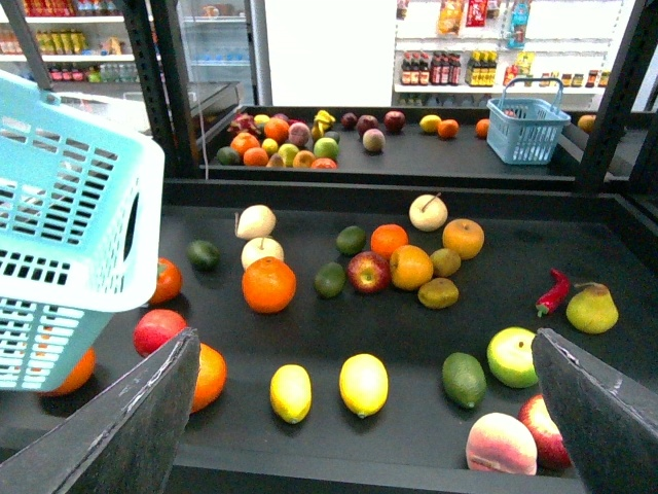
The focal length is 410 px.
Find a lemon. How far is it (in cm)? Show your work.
Pixel: (290, 392)
Edges: (290, 364), (290, 424)
Size in pixels = 424 − 364 = 60 px
Actual size ≈ 8.0 cm
Depth = focal length × actual size / size in pixels = 410 × 8.0 / 60 = 54.7 cm
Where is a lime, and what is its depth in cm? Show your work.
Pixel: (329, 279)
Edges: (322, 297), (338, 264)
Size in pixels = √((338 − 322)² + (297 − 264)²) = 37 px
Actual size ≈ 7.3 cm
Depth = focal length × actual size / size in pixels = 410 × 7.3 / 37 = 80.9 cm
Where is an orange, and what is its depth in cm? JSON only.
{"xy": [268, 284], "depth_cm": 71.0}
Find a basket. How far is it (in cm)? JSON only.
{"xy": [62, 206], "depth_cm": 54.4}
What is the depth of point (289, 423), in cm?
55.7
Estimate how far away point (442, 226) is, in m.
1.030
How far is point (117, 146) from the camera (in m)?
0.502
